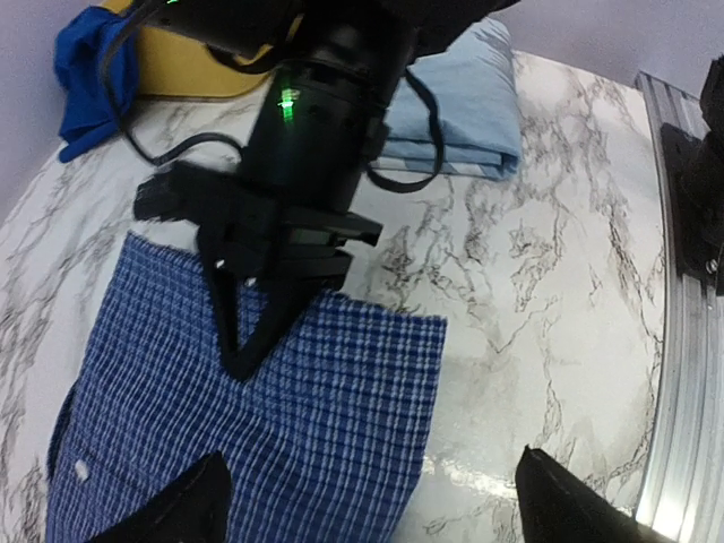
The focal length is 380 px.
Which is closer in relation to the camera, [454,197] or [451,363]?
[451,363]

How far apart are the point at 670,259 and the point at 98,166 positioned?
1.891 feet

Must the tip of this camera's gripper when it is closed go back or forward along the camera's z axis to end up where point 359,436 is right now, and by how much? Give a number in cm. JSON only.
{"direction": "forward", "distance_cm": 7.7}

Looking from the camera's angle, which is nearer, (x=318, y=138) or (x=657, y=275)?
(x=318, y=138)

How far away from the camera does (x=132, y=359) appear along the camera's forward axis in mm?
214

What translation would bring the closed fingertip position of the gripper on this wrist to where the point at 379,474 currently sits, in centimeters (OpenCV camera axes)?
(0.4, 4.0, 7.3)

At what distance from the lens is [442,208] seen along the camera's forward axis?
281 millimetres

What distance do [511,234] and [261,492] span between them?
9.27 inches

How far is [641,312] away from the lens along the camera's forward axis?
23.1cm

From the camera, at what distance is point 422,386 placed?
166 millimetres

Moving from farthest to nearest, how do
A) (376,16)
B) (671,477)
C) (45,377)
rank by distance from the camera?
1. (45,377)
2. (671,477)
3. (376,16)

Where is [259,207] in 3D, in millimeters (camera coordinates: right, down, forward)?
(-36, -23, 119)

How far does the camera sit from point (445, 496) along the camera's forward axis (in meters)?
0.194

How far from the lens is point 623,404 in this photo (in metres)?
0.205

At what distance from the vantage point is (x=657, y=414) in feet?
0.653

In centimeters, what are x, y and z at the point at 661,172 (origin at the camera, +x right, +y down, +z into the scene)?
(28.6, -10.4, 28.8)

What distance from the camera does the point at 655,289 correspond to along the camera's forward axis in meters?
0.238

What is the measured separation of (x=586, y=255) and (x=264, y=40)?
254 millimetres

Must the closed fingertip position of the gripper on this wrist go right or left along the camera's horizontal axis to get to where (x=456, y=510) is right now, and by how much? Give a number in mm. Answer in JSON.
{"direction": "right", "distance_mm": 50}

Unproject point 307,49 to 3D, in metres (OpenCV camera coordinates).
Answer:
(-0.024, -0.090, 0.130)

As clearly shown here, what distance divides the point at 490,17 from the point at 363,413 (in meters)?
0.484

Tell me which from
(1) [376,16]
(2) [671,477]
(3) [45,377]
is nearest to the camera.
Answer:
(1) [376,16]

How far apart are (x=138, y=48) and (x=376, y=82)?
321 millimetres

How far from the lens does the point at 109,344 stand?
21.8cm

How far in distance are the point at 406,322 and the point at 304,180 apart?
76mm

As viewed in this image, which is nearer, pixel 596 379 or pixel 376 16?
pixel 376 16

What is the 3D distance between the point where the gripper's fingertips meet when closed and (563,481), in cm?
4.9
